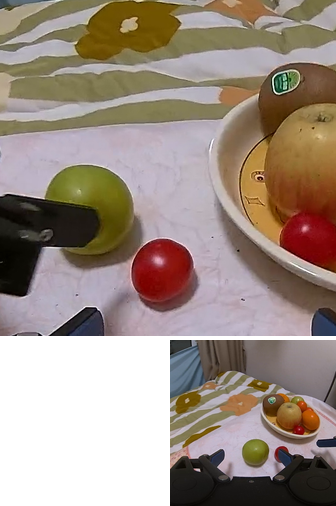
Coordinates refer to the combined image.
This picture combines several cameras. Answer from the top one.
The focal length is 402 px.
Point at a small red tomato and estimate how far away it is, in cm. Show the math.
Position in the image: (162, 269)
Endpoints: (162, 238), (162, 306)
Span in the image = 306 − 238 = 68 px
Actual span ≈ 3.6 cm
Distance from the camera = focal length × actual span / span in the image = 402 × 3.6 / 68 = 21.3 cm
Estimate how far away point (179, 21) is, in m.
0.804
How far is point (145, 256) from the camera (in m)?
0.204
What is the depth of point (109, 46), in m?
0.826
